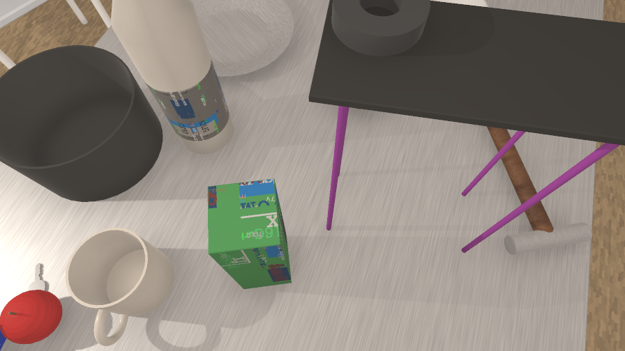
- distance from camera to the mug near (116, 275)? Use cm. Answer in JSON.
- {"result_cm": 51.4}
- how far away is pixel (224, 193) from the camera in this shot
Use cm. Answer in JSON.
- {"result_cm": 36.1}
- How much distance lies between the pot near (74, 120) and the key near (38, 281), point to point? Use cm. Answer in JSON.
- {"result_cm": 25.9}
